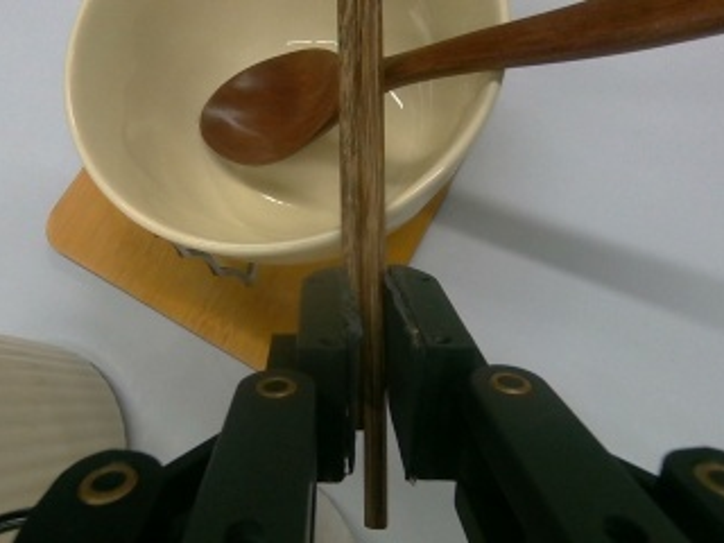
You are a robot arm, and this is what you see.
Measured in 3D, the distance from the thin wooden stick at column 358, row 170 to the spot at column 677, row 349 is 136 mm.
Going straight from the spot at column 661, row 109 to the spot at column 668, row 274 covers 62 mm.
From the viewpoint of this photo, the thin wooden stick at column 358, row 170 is 91 mm away.
